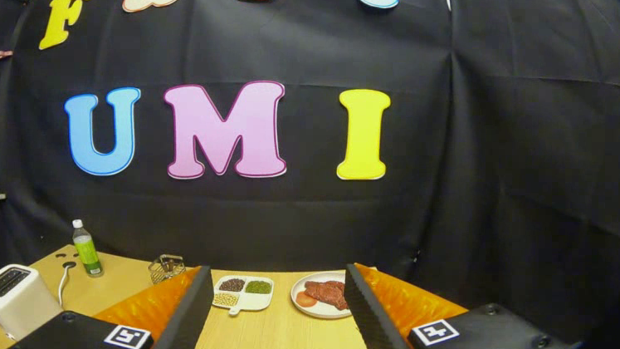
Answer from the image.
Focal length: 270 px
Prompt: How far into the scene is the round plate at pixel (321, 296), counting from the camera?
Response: 61.0 cm

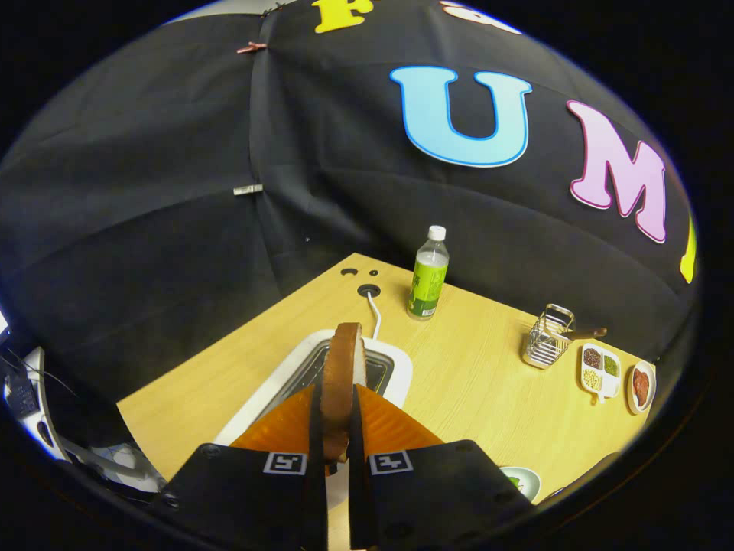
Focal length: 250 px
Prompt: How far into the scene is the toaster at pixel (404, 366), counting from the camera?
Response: 22.1 cm

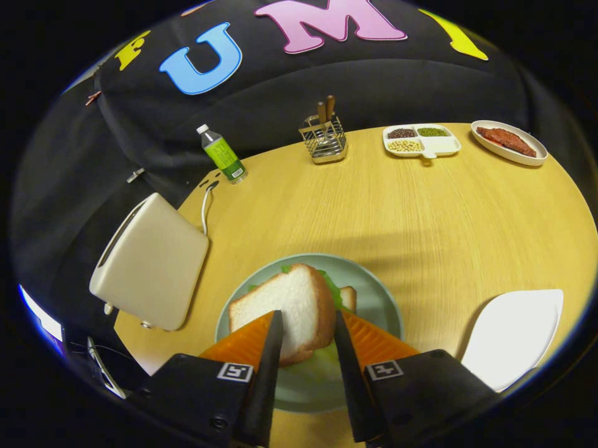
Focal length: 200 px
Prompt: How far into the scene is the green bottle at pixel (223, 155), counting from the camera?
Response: 51.1 cm

